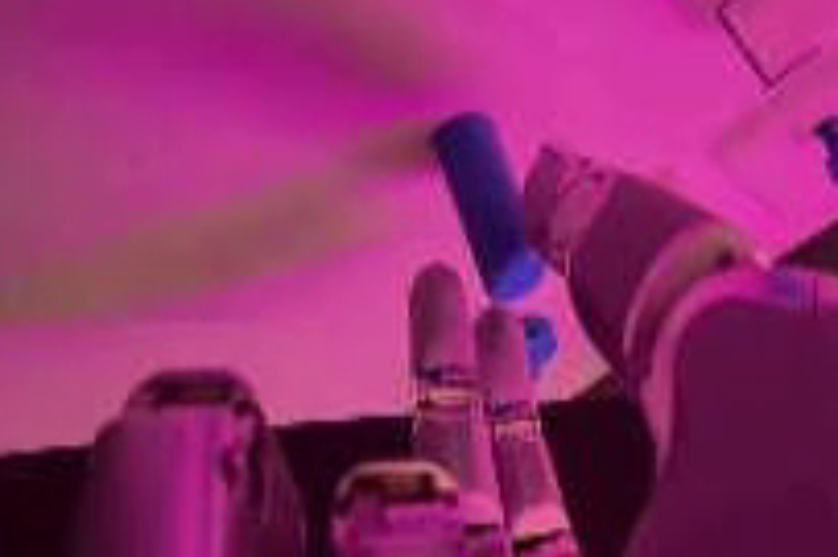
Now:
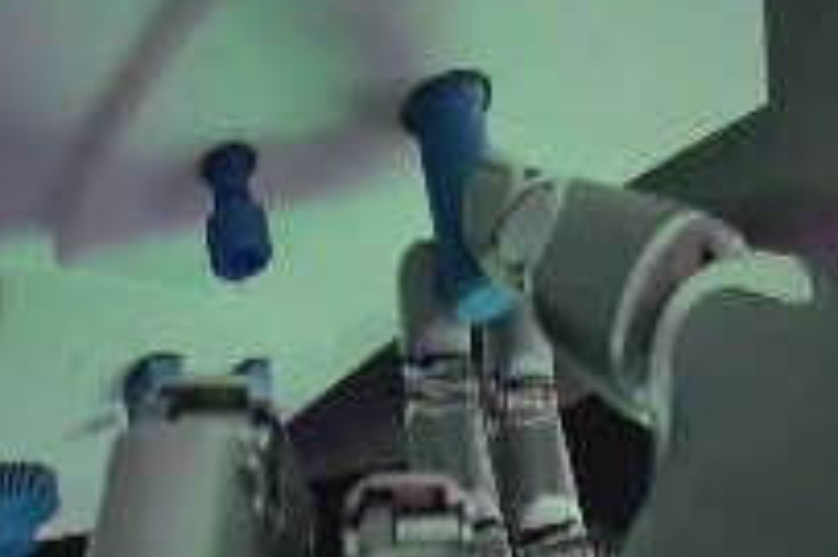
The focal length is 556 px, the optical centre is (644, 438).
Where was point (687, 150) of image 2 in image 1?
out of view
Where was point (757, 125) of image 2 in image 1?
out of view
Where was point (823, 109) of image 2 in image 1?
out of view
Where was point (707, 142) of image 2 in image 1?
out of view
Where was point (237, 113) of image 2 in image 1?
out of view
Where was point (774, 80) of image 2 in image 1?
out of view
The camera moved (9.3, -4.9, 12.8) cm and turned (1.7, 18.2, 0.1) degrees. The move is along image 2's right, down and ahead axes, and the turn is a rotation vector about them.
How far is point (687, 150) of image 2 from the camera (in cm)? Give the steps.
Match in image 1: out of view, so can't triangulate
Estimated depth: about 21.5 cm
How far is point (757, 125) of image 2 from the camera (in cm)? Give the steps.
Match in image 1: out of view, so can't triangulate
Estimated depth: about 22.3 cm
